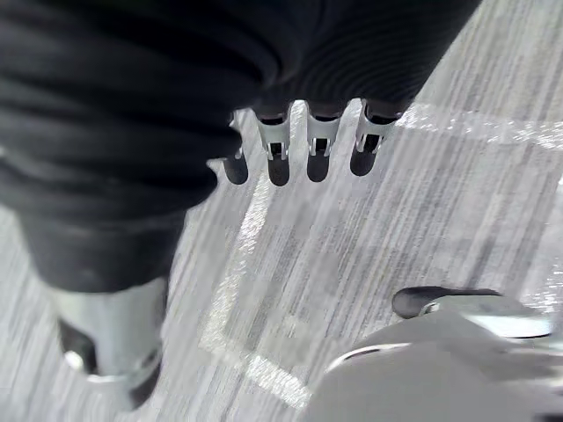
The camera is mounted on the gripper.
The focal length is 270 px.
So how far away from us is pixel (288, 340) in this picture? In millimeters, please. 625
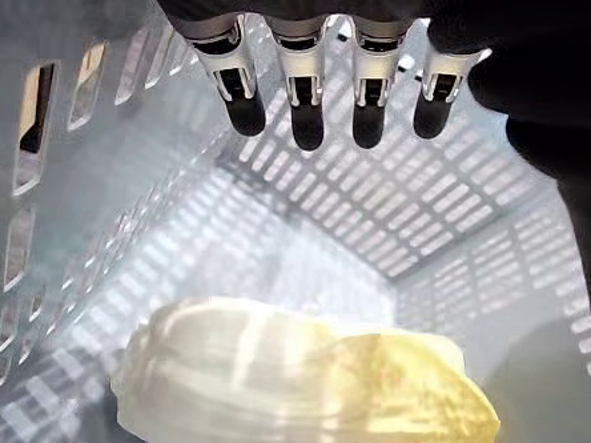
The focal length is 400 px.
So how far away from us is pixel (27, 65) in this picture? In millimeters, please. 111
